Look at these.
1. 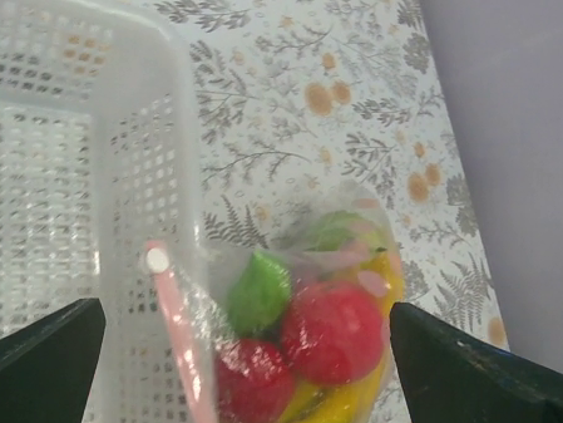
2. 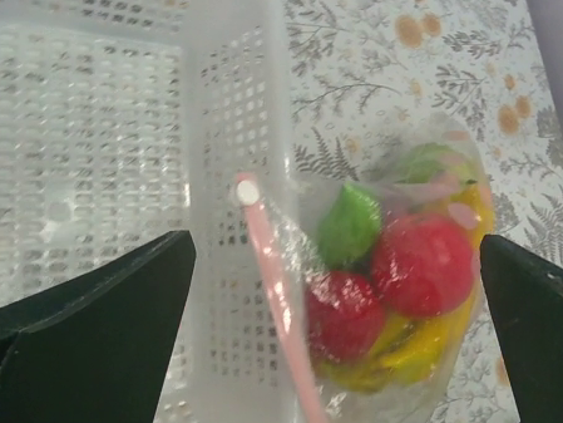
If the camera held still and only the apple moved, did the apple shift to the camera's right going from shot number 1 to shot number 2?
yes
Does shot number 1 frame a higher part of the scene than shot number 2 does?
yes
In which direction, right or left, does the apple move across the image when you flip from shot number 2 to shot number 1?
left
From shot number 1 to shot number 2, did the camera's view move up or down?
down
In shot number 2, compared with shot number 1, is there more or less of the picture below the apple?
more
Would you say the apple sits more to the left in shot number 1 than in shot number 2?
yes
